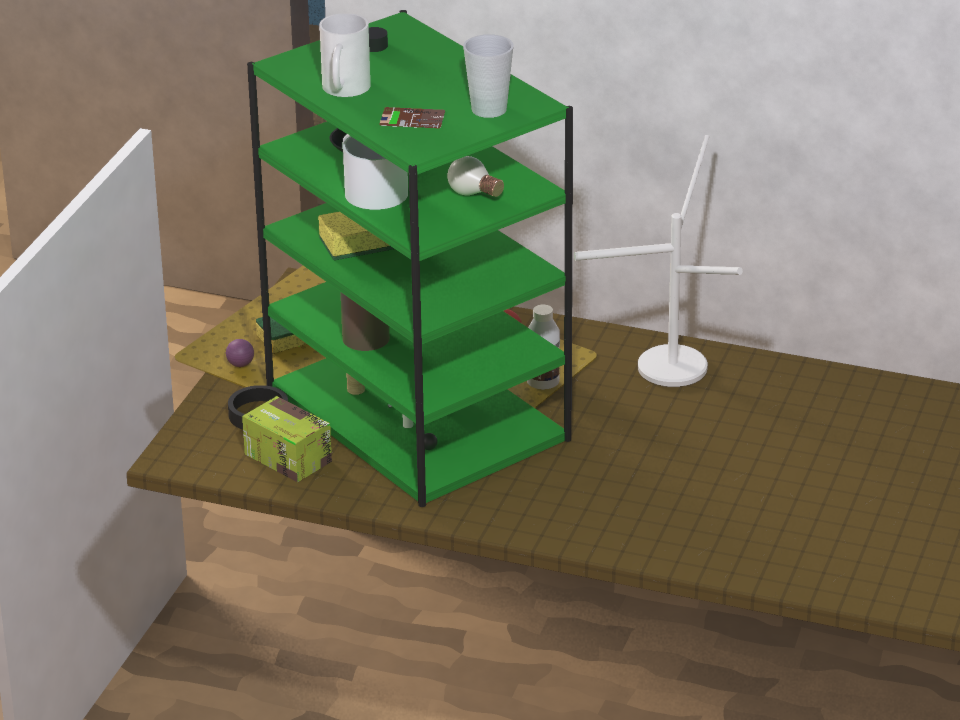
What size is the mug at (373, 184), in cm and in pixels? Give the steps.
Real size ~ 9.7 cm
Endpoints: (344, 165), (401, 202)
Apparent size = sqrt((401 - 344)**2 + (202 - 165)**2) = 68 px
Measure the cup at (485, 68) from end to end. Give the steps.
Real size ~ 11.6 cm
Endpoints: (480, 116), (489, 34)
Apparent size = sqrt((489 - 480)**2 + (116 - 34)**2) = 82 px
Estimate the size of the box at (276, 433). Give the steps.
Real size ~ 14.8 cm
Endpoints: (242, 416), (331, 461)
Apparent size = sqrt((331 - 242)**2 + (461 - 416)**2) = 100 px
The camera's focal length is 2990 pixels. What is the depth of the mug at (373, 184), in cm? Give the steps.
Depth = focal length * real size / apparent size = 2990 * 9.7 / 68 = 426.5 cm
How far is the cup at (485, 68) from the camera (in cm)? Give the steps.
Depth = focal length * real size / apparent size = 2990 * 11.6 / 82 = 423.0 cm
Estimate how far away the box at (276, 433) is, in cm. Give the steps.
Depth = focal length * real size / apparent size = 2990 * 14.8 / 100 = 442.5 cm
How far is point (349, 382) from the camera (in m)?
4.569
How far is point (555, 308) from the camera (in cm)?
508.6
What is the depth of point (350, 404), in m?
4.556
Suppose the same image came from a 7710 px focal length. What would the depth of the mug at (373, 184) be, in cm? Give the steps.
Depth = focal length * real size / apparent size = 7710 * 9.7 / 68 = 1099.8 cm
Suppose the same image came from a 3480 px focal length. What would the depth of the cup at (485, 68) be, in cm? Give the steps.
Depth = focal length * real size / apparent size = 3480 * 11.6 / 82 = 492.3 cm
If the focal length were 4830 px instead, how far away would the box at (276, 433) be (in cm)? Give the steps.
Depth = focal length * real size / apparent size = 4830 * 14.8 / 100 = 714.8 cm
